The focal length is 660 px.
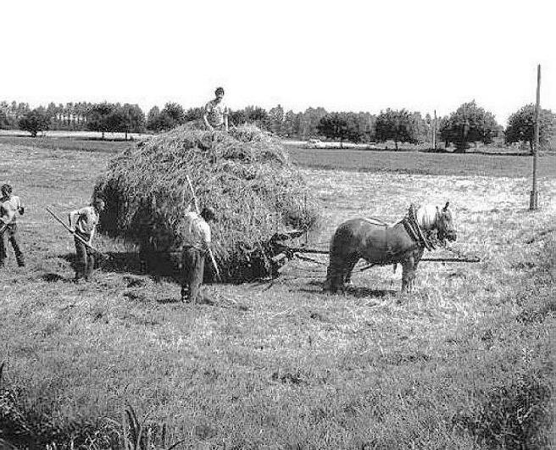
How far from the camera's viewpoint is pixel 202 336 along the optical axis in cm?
990

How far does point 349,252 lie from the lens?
1243 centimetres

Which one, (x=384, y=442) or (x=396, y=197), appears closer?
(x=384, y=442)

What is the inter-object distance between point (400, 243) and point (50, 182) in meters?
28.0

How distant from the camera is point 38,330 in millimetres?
9758

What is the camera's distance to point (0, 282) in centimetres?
1305

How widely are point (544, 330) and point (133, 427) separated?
524cm

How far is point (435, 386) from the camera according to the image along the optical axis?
7.41 m

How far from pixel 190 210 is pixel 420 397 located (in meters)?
6.38

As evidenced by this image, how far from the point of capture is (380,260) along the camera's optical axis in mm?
12344

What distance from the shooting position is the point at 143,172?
13734 millimetres

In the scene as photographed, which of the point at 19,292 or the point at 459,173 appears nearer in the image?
the point at 19,292

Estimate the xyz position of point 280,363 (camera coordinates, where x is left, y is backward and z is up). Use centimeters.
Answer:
(-3, -874, -183)

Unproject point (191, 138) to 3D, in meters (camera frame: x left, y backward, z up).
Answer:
(1.82, -13.89, 1.81)

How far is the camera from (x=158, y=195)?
13.3m

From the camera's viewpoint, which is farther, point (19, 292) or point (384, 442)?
point (19, 292)

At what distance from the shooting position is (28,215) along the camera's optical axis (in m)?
22.9

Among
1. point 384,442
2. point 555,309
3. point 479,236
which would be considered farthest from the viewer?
point 479,236

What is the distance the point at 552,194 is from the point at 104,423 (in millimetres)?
31439

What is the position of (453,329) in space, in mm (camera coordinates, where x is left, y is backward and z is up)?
(-2737, -10336, -1622)

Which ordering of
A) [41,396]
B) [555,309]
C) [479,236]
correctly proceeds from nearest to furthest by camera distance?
[41,396], [555,309], [479,236]

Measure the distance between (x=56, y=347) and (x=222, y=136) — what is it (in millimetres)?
6523

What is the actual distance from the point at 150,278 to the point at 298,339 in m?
4.85
